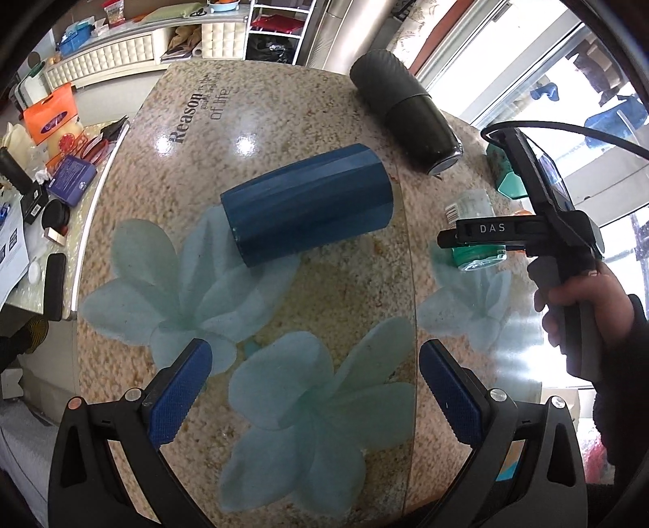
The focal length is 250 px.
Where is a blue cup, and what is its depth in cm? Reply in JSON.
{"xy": [308, 205], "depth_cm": 15.7}
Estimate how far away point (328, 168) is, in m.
0.159
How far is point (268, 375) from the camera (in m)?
0.180
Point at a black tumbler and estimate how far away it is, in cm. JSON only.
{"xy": [405, 110], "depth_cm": 22.6}
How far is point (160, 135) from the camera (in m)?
0.198
